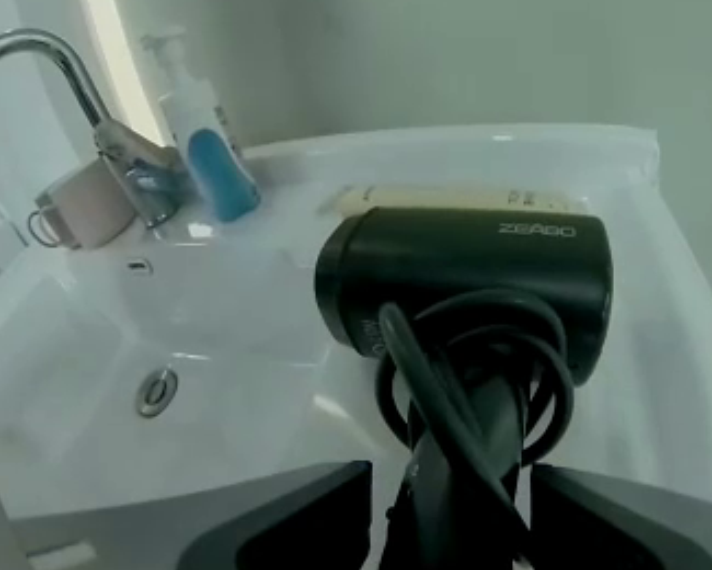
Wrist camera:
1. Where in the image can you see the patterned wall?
Can't see any patterned wall.
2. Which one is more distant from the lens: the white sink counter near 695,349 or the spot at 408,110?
The spot at 408,110.
